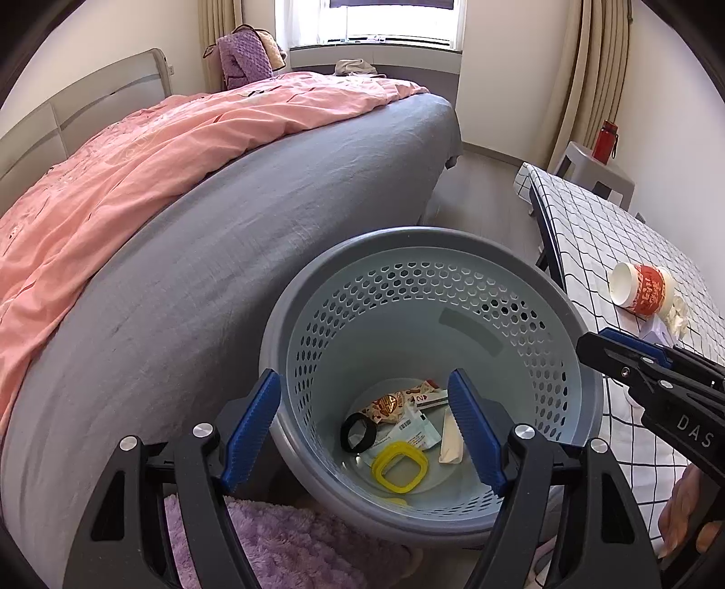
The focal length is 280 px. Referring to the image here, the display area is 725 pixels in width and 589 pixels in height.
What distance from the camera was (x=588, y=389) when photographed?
156 mm

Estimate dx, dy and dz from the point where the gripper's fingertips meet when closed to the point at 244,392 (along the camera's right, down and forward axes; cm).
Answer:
(-10.1, 3.6, 8.4)

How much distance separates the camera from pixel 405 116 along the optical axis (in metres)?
0.545

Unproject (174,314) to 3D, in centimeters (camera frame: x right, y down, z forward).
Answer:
(-14.8, 0.4, 18.2)

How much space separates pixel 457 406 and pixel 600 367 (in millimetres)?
93

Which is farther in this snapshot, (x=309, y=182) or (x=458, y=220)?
(x=458, y=220)

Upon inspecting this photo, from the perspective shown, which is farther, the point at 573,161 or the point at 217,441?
the point at 573,161

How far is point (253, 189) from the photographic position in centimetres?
28.0

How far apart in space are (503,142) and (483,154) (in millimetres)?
208

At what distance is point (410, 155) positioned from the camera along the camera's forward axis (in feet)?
1.587

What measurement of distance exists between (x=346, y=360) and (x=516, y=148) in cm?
199.6

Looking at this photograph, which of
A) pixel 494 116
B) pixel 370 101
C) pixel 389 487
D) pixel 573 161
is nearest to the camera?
pixel 389 487

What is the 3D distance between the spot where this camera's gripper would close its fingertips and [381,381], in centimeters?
30.4

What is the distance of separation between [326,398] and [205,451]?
0.790 ft

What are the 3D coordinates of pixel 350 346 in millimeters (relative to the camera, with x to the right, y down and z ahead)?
(-16, 42, 316)

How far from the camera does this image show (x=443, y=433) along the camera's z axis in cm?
34.4

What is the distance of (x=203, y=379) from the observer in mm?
179

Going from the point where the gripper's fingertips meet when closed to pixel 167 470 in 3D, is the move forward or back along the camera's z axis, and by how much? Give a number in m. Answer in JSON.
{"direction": "back", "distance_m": 0.074}

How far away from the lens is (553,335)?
21.8cm

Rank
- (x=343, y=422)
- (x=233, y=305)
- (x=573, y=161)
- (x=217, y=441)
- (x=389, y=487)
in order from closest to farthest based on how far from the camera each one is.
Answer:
(x=217, y=441) → (x=233, y=305) → (x=389, y=487) → (x=343, y=422) → (x=573, y=161)

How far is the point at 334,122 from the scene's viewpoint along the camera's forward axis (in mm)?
437

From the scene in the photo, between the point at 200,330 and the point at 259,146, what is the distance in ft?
1.030

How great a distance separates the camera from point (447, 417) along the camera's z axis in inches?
13.97

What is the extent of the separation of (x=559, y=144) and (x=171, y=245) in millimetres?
1926

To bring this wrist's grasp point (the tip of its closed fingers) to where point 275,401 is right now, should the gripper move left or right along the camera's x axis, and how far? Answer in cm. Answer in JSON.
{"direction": "left", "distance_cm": 3.6}

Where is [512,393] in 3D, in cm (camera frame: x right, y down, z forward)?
(17.1, 9.7, 27.9)
